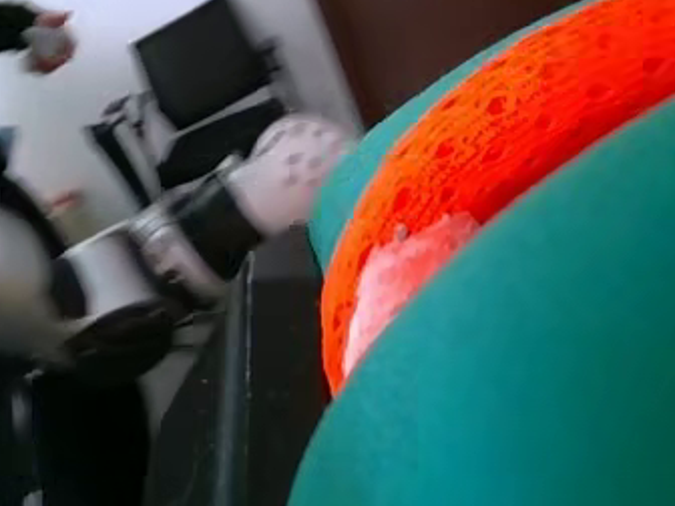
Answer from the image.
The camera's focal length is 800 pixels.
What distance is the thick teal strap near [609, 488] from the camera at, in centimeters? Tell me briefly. Approximately 6.0 cm.
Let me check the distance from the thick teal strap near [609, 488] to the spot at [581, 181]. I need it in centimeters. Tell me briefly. Straight line: 2.4 cm.
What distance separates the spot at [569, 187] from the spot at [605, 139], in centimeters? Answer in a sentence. I get 0.6 cm.
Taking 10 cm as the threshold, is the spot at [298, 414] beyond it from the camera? no
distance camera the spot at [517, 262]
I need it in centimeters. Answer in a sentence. The spot at [517, 262] sits about 6.6 cm away.
